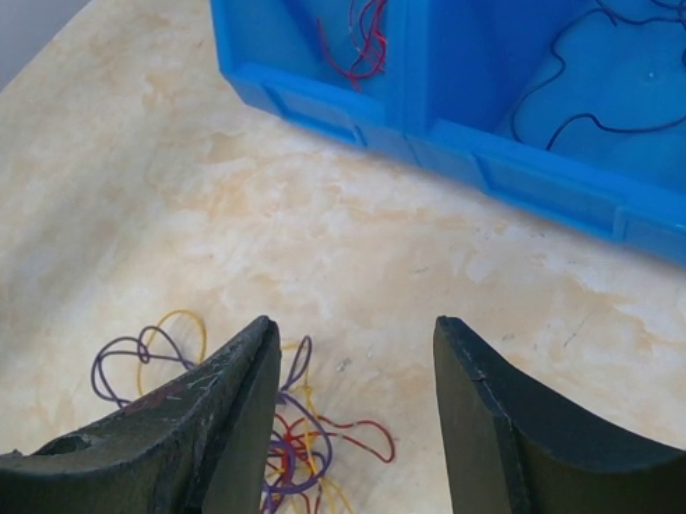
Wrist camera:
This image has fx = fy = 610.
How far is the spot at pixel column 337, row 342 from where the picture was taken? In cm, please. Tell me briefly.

Roughly 32.5 cm.

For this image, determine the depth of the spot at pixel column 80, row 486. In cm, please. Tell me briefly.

Maybe 4.7 cm.

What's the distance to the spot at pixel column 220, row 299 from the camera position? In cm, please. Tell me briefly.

I'd say 37.2 cm.

